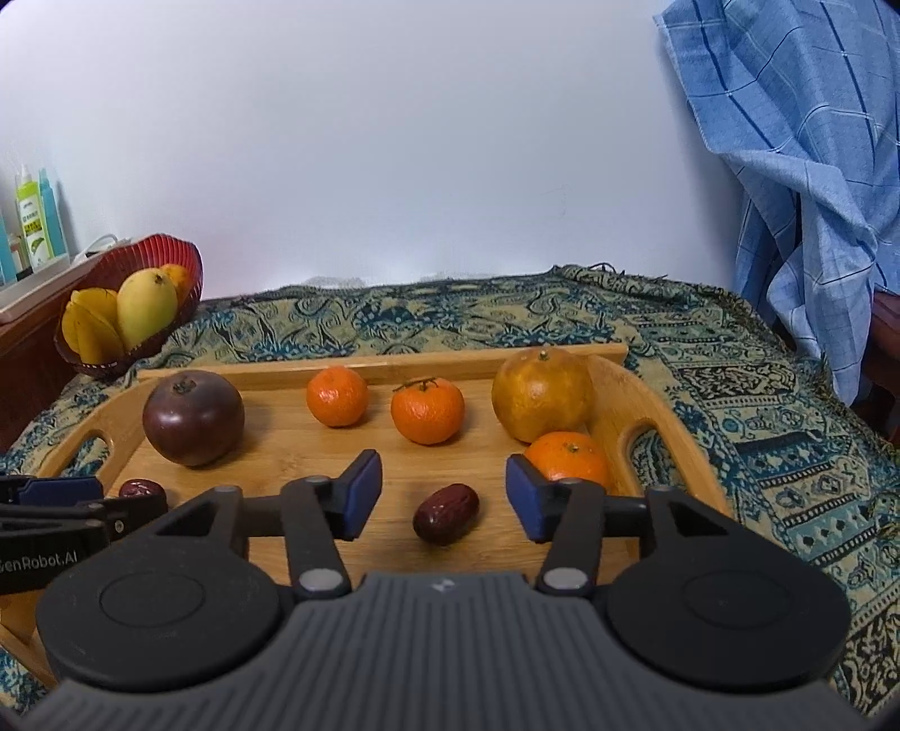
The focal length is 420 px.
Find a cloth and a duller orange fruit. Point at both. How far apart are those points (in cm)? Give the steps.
Cloth: pixel (788, 496), depth ≈ 16.8 cm
Duller orange fruit: pixel (336, 392), depth ≈ 23.3 cm
Gap in the image plane ≈ 26.3 cm
Depth gap = 23.3 − 16.8 = 6.5 cm
Straight-line distance = √(gap in the image plane² + depth gap²) = √(26.3² + 6.5²) = 27.1 cm
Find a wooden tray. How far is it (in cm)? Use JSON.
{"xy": [286, 445], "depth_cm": 23.0}
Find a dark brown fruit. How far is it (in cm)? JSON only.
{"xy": [195, 412], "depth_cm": 20.2}
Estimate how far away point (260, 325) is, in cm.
36.9
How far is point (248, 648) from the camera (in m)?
0.04
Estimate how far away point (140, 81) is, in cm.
42.5
